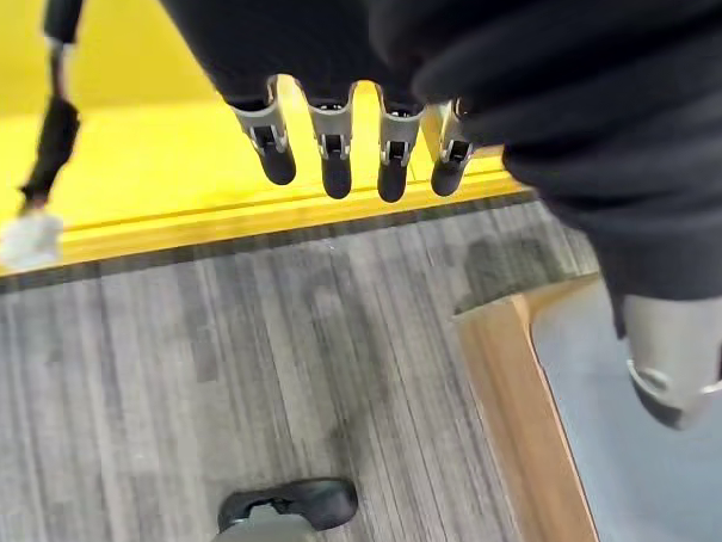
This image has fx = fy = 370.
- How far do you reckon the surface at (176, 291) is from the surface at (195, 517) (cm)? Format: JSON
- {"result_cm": 30.7}
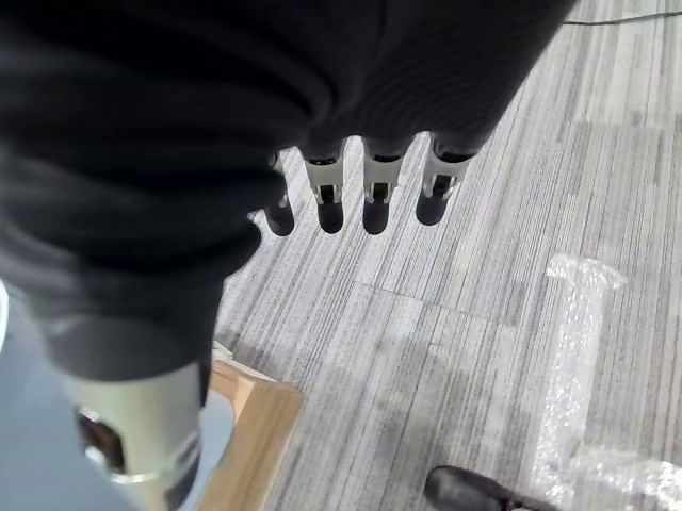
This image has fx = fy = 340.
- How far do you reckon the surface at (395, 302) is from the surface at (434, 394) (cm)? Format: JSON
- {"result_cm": 16.5}
